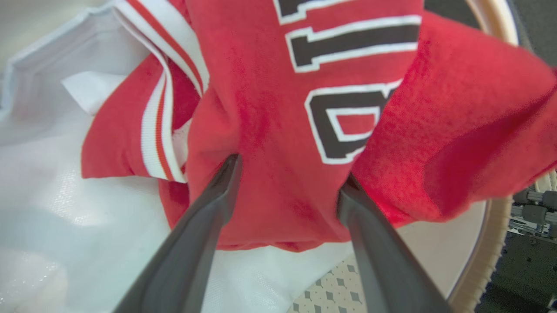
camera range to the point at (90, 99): 0.104 metres
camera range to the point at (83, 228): 0.127 metres
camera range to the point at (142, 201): 0.144 metres
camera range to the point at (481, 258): 0.113 metres
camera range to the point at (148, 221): 0.146 metres
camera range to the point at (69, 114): 0.105 metres
